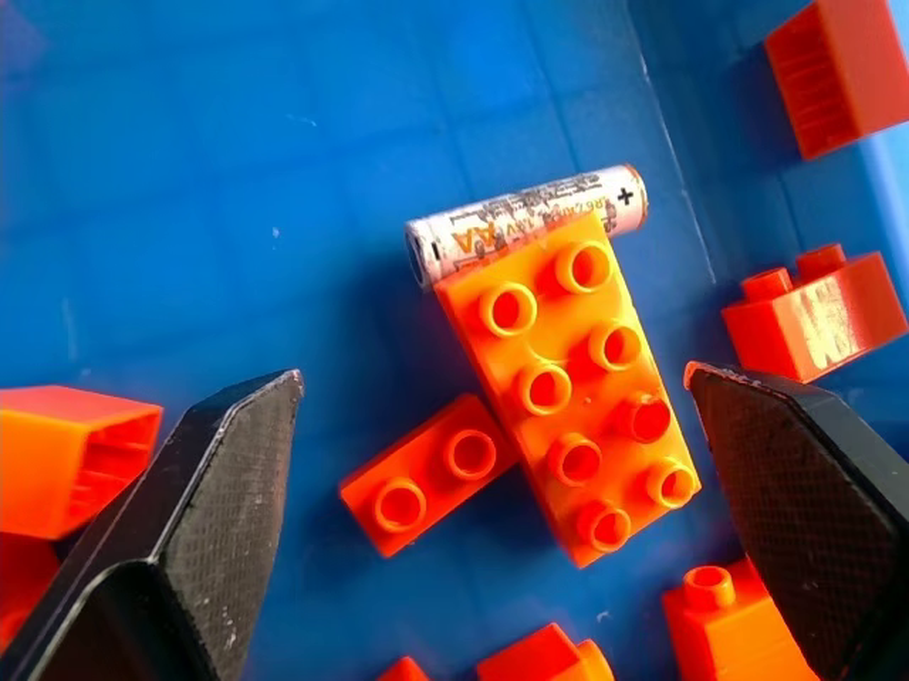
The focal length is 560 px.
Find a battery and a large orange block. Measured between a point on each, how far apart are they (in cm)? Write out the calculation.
Battery: at (449, 240), depth ≈ 10.6 cm
Large orange block: at (544, 318), depth ≈ 10.3 cm
Gap in the image plane ≈ 2.3 cm
Depth gap = 10.6 - 10.3 = 0.3 cm
Distance = sqrt(gap in the image plane^2 + depth gap^2) = sqrt(2.3^2 + 0.3^2) = 2.3 cm
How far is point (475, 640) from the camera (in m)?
0.12
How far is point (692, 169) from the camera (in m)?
0.13
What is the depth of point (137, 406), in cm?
10.2
